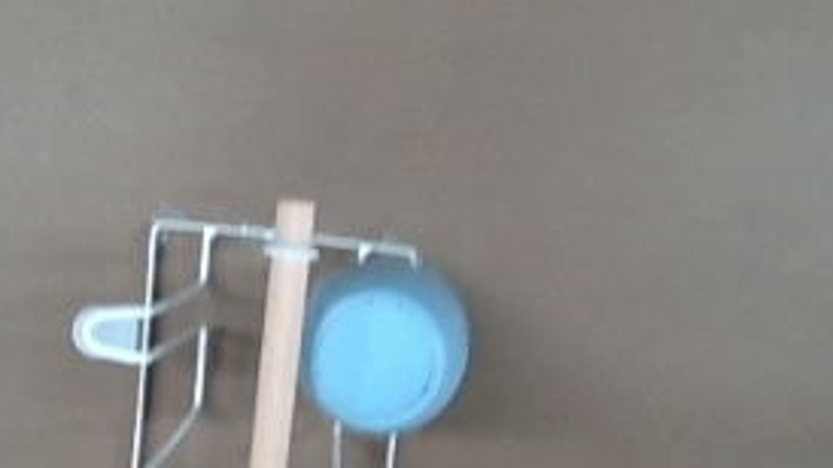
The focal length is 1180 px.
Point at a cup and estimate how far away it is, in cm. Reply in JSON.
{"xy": [387, 351], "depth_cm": 43.7}
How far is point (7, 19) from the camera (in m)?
0.58
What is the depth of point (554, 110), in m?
0.59
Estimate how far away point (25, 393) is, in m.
0.59
